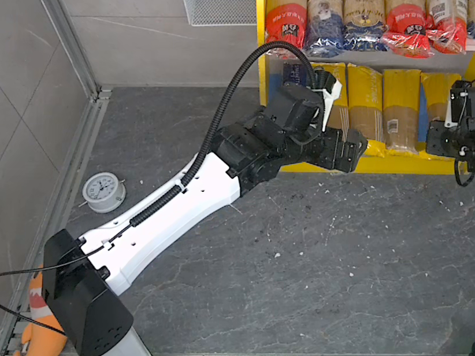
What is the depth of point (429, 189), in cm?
102.4
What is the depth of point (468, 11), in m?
0.75
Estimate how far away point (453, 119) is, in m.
0.71
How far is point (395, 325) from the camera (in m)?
0.82
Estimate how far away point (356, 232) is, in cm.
94.9
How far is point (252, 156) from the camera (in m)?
0.52
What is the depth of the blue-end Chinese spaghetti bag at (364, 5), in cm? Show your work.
Physical span ≈ 7.6 cm
Edge pixels: (343, 5), (386, 5)
Span in the image = 386 − 343 = 43 px
Focal length ≈ 420 px
Distance = focal length × physical span ÷ span in the image = 420 × 7.6 ÷ 43 = 74.2 cm
